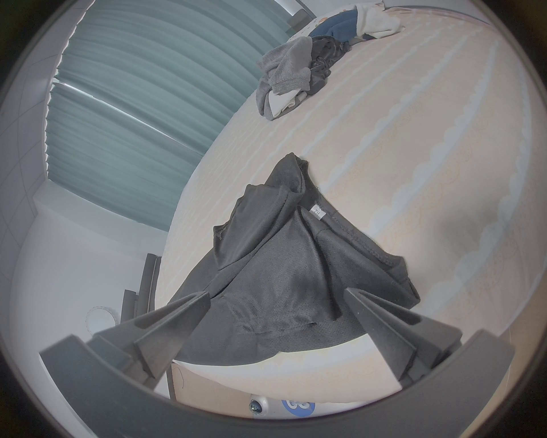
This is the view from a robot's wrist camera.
The depth of the spot at pixel [245, 331] is 15.5 centimeters.
Measured from the camera, the spot at pixel [254, 110] is 56.2 centimeters away.
Seen from the camera, the spot at pixel [194, 121] lies at a depth of 123.1 centimeters.
Between the spot at pixel [245, 331] and the spot at pixel [194, 121], the distance is 175.6 centimeters.
From the viewpoint of this photo, the spot at pixel [243, 324] is 16.1 centimeters away.
Of the spot at pixel [377, 173] and the spot at pixel [362, 284], the one sitting further away is the spot at pixel [377, 173].
Along the camera's viewing axis, the spot at pixel [312, 110] is 24.3 centimeters out.
